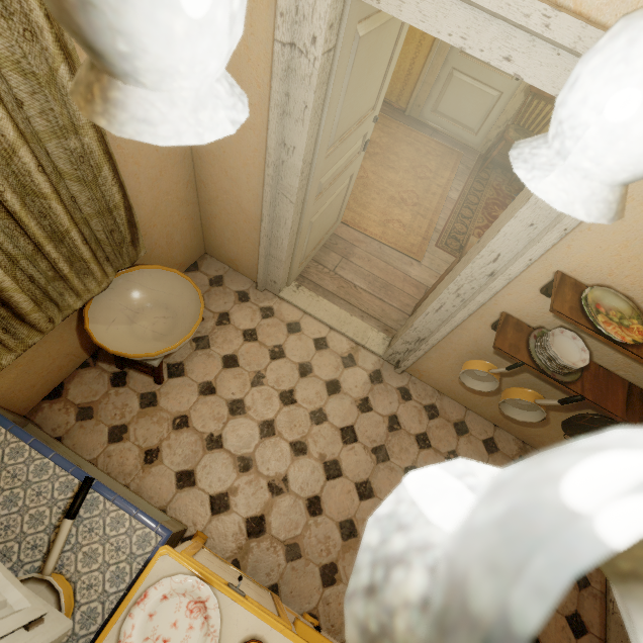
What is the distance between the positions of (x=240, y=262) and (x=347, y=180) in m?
1.22

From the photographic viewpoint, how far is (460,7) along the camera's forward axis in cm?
111

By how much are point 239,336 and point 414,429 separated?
1.65 meters

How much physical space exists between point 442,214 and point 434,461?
302 cm

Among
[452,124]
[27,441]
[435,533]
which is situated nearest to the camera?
[435,533]

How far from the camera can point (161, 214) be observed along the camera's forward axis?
2.29m

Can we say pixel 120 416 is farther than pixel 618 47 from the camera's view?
Yes

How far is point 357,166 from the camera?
2.94 metres

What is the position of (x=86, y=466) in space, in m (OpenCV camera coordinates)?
(-1.43, 0.88, 1.96)

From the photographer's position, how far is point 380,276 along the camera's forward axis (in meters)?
3.41

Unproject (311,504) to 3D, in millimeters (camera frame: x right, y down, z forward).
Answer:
(-66, 1269, 2236)

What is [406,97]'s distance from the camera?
5117mm

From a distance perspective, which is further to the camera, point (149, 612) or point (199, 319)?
point (199, 319)

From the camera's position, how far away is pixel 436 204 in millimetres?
4214

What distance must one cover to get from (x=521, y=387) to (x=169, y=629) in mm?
2176

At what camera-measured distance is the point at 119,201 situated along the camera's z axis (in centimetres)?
175

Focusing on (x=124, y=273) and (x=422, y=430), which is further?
(x=422, y=430)

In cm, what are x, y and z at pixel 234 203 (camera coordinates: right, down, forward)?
(-65, -87, 239)

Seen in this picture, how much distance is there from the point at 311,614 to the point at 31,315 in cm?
230

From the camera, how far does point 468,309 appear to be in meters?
1.98

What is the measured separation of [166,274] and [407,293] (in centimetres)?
228

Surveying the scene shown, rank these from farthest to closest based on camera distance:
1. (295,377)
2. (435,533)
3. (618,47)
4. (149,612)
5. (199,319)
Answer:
(295,377)
(199,319)
(149,612)
(618,47)
(435,533)

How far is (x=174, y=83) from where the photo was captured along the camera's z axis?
0.34 metres
